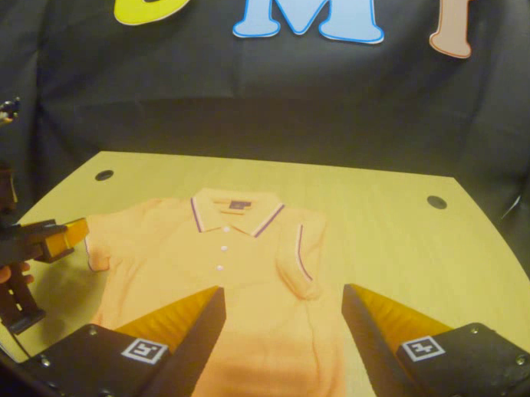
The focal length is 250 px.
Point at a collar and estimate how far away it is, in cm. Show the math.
Pixel: (256, 206)
Edges: (192, 209), (276, 216)
Size in pixels = √((276 - 192)² + (216 - 209)²) = 84 px
True size ≈ 14.6 cm
Depth = focal length · true size / size in pixels = 250 · 14.6 / 84 = 43.5 cm
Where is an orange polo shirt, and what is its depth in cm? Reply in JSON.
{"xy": [225, 238], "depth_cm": 35.5}
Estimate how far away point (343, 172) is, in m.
0.573
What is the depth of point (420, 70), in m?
0.467
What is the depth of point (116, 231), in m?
0.340
